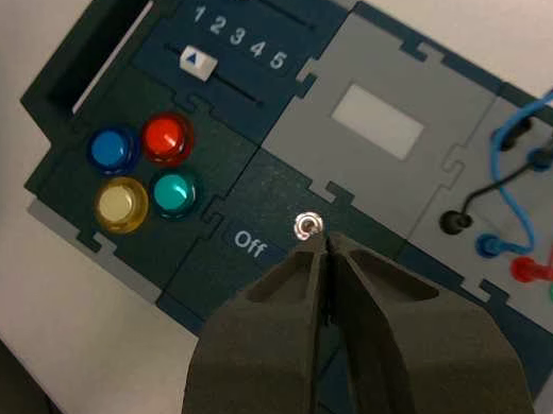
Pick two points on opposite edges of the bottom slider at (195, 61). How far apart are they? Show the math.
Physical size ≈ 2.0 cm
Endpoints: (180, 54), (212, 71)
Size in the image = √((212 - 180)² + (71 - 54)²) = 36 px
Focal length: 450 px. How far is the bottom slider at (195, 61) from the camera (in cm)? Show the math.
Depth = focal length · physical size / size in the image = 450 · 2.0 / 36 = 25.0 cm
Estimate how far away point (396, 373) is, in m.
0.073
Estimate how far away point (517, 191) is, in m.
0.250
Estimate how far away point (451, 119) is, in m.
0.259
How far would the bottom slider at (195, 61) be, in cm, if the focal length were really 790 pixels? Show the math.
Depth = focal length · physical size / size in the image = 790 · 2.0 / 36 = 43.9 cm
